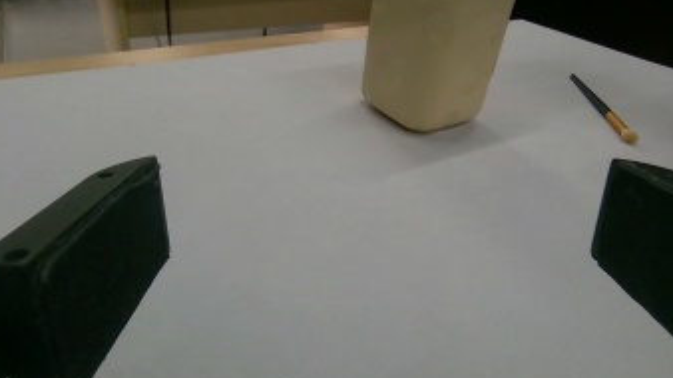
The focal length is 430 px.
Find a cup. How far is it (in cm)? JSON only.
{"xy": [435, 42], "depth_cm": 29.4}
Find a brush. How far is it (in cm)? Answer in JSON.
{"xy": [602, 108], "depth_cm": 40.9}
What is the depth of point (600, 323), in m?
0.20
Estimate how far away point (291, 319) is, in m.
0.19
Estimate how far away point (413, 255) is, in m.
0.23
